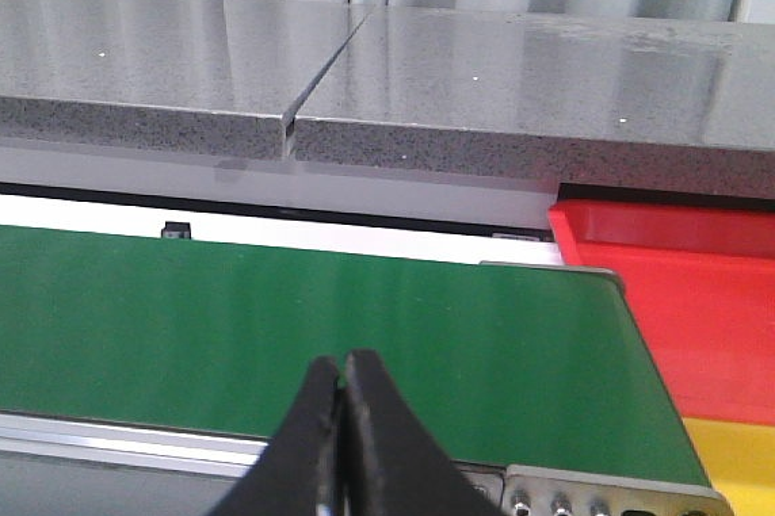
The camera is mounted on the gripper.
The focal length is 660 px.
Question: What is the forward (approach-axis) distance from the jaw tips to the yellow tray at x=737, y=451, in mm? Number only.
Answer: 163

Question: What is the forward (approach-axis) distance from the jaw tips to the green conveyor belt at x=520, y=363, in mm? Number only.
Answer: 160

Question: Quick one: is the yellow tray at x=737, y=451 leftward of the tool tip?
Answer: Nope.

Question: Can you see if the green conveyor belt at x=520, y=363 is left of the fingertips?
Answer: Nope.

